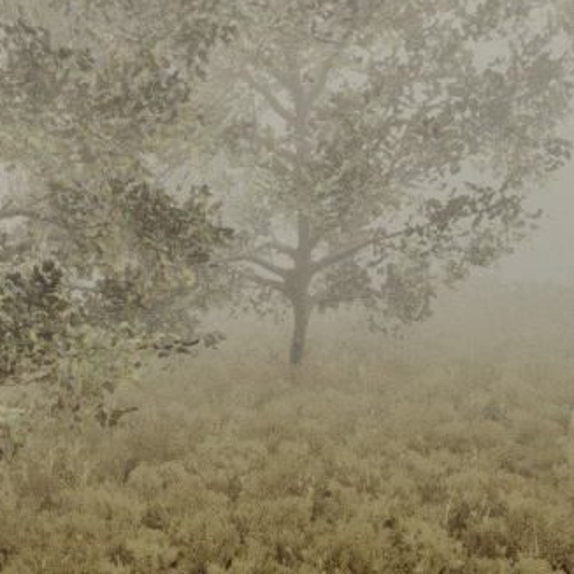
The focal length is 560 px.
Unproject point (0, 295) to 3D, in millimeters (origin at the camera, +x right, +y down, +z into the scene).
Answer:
(-3416, 101, 6333)

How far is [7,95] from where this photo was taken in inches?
269

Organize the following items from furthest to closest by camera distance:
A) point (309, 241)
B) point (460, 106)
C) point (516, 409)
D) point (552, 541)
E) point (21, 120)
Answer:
1. point (309, 241)
2. point (460, 106)
3. point (516, 409)
4. point (21, 120)
5. point (552, 541)

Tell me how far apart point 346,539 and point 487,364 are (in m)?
9.50

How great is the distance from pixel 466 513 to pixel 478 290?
24036mm

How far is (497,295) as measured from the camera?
95.7ft

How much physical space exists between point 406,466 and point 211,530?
3820 mm

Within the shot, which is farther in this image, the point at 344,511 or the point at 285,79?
the point at 285,79

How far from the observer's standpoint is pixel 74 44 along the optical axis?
36.4ft

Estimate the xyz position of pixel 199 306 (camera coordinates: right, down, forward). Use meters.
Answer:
(-1.76, 0.42, 11.03)

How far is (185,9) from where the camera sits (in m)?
7.71

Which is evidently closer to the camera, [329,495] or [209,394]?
[329,495]

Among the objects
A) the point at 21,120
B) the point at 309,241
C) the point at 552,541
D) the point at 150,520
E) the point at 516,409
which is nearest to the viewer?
the point at 552,541

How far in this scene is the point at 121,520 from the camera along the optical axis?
5.83 metres

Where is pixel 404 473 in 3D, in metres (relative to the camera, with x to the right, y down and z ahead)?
(1.49, 2.43, 7.28)

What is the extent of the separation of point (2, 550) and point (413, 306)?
40.0 feet

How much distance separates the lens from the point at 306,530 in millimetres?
6088

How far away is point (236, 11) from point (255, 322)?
54.2ft

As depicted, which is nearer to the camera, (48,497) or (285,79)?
(48,497)

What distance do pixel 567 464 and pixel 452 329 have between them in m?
14.8

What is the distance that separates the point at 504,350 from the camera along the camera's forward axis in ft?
55.6

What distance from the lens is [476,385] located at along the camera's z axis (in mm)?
12684

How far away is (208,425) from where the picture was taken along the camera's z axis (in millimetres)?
9144
